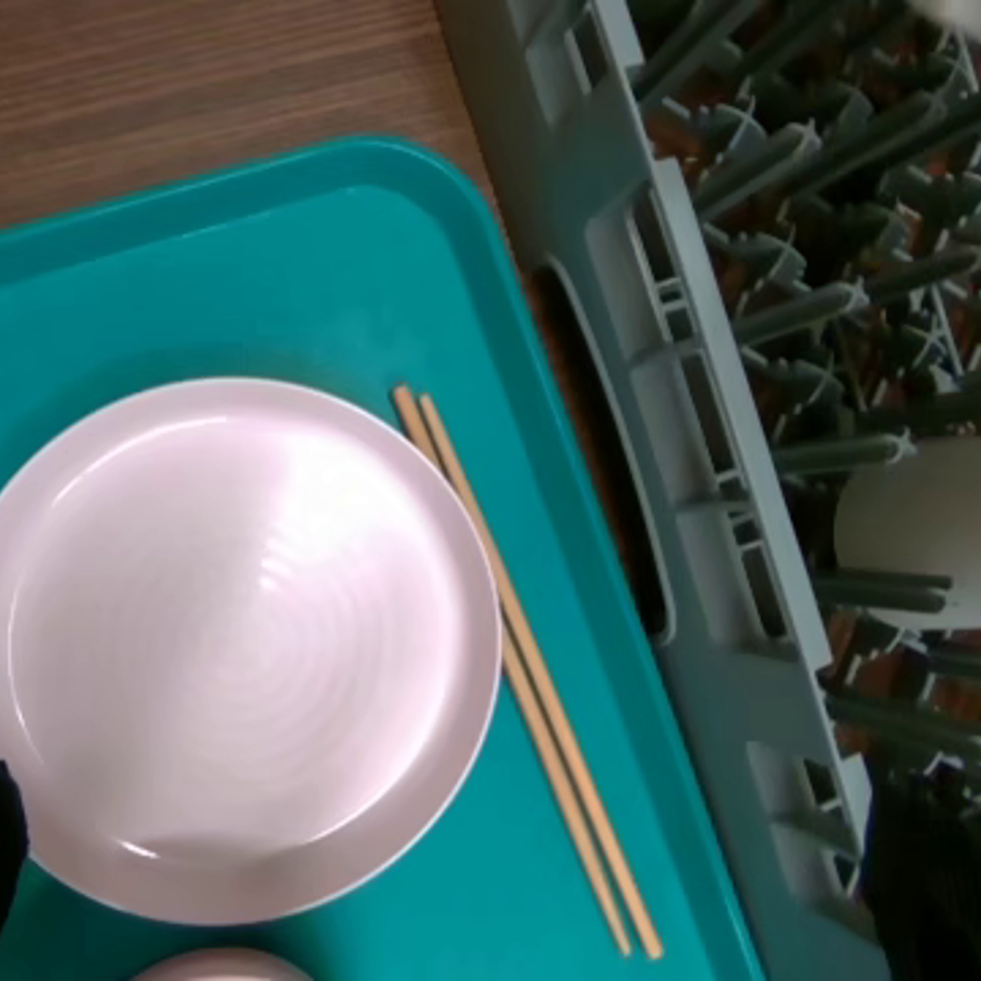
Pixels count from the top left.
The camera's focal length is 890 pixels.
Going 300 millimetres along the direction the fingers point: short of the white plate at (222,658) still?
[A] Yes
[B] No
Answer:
[B]
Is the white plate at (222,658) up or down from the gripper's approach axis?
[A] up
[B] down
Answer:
[B]
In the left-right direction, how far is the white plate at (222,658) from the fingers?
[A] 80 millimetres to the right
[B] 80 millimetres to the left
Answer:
[B]
